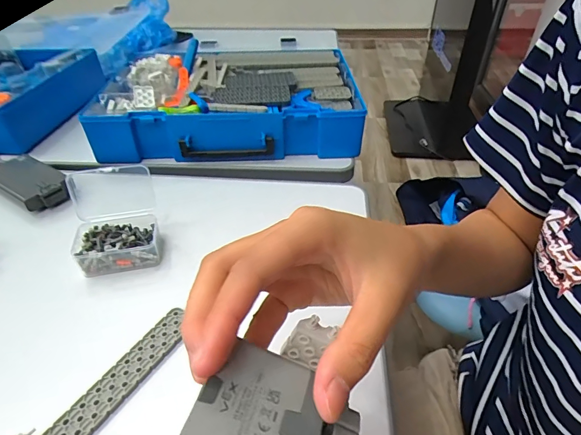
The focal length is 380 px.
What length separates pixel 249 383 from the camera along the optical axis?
0.155 metres

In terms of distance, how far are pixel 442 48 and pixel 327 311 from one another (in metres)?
1.711

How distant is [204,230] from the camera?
0.412 meters

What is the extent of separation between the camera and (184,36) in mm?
926

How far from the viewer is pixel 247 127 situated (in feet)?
1.560

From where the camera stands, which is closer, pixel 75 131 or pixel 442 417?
pixel 442 417

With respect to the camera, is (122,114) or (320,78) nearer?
(122,114)

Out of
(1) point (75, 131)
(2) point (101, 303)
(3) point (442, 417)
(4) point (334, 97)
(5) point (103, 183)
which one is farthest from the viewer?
(1) point (75, 131)

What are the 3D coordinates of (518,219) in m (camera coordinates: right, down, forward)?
(0.207, 0.002, 0.344)

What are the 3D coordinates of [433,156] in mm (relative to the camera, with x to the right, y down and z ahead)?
(616, -262, 1642)

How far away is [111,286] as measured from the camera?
1.146ft

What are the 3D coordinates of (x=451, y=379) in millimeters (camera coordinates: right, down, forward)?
(175, 176, 411)

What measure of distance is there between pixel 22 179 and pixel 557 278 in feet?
1.701

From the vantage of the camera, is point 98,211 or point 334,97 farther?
point 334,97

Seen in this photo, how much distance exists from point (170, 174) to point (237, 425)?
0.384 m

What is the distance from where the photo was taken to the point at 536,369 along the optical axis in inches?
10.68

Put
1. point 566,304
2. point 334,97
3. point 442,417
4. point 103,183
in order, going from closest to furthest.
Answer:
point 566,304, point 442,417, point 103,183, point 334,97

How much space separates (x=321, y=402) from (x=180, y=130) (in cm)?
40.6

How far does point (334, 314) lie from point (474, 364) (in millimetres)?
270

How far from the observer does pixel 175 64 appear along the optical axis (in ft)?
2.036

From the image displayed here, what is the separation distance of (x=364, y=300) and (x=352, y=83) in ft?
1.450

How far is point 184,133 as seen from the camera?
484 millimetres

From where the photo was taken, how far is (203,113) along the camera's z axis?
1.533 feet
